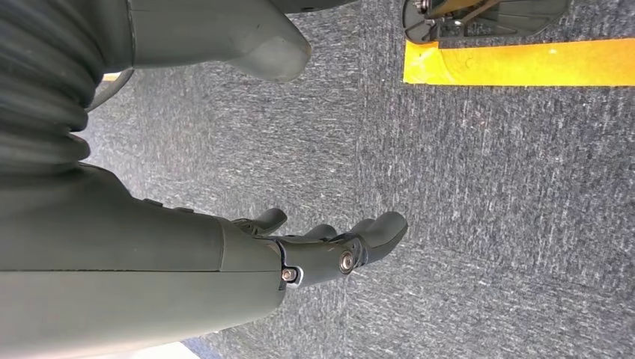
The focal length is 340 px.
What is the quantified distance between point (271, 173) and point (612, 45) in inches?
20.62

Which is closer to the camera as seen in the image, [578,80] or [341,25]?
[578,80]

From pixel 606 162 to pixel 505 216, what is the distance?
12.1 centimetres

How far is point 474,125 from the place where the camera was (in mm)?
442

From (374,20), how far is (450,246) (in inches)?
13.90

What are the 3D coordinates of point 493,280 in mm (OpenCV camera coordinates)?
(237, 141, 454)

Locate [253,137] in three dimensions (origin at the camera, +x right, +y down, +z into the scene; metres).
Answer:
(-0.131, -0.080, 0.675)

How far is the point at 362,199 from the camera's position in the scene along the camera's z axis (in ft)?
1.802

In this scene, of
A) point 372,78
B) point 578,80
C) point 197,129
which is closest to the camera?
point 578,80

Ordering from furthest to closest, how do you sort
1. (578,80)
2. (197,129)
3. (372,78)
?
(197,129)
(372,78)
(578,80)

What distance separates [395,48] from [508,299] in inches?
15.11

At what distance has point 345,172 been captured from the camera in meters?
0.561

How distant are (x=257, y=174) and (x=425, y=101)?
1.170 feet

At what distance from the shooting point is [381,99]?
1.681ft

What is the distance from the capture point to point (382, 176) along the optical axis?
0.525 meters

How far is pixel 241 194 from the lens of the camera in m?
0.713

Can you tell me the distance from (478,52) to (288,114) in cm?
32.5

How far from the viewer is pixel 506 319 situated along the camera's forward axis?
451 mm

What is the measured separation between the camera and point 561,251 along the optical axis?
0.405 meters

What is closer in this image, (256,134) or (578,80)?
(578,80)

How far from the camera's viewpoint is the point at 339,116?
0.556m

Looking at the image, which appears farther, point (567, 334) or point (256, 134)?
point (256, 134)

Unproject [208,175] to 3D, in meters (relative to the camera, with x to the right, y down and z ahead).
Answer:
(-0.254, -0.005, 0.771)
